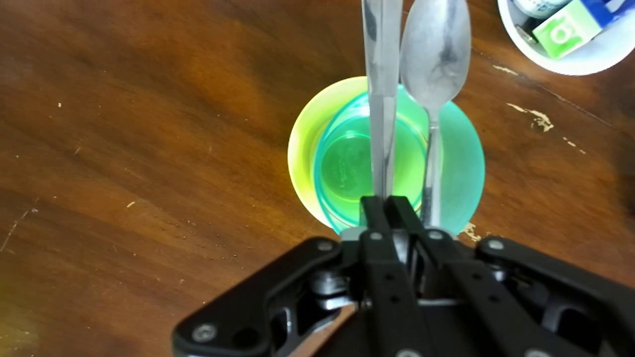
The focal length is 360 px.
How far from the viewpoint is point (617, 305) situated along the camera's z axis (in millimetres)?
93

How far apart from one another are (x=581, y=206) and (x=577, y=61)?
13.2 cm

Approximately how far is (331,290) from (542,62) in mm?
285

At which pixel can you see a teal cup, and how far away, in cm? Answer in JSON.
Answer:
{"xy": [342, 163], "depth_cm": 31.7}

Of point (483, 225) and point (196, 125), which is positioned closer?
point (196, 125)

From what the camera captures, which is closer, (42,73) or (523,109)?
(42,73)

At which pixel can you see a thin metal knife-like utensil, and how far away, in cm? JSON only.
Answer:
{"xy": [383, 65], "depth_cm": 16.2}

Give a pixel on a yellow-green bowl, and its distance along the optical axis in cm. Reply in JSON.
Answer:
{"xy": [302, 144], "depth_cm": 27.8}

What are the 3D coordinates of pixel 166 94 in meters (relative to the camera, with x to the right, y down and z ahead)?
(-0.128, -0.073, 0.305)

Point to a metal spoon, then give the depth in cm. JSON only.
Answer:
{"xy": [436, 55], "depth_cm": 17.0}

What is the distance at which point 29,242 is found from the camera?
0.30 metres

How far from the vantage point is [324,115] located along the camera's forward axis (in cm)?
27.5

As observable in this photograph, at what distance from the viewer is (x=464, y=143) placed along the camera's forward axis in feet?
0.61

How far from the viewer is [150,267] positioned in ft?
1.02

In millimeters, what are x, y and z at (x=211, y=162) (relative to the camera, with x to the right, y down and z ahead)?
(-93, -16, 310)

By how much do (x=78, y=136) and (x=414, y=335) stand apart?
322 mm

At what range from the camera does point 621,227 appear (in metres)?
0.34

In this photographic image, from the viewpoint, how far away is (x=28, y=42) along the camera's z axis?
29.5 centimetres

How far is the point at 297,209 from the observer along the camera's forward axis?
0.32 m

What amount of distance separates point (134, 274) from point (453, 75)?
0.29 metres

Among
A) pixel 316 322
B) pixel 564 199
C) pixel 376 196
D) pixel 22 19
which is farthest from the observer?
pixel 564 199
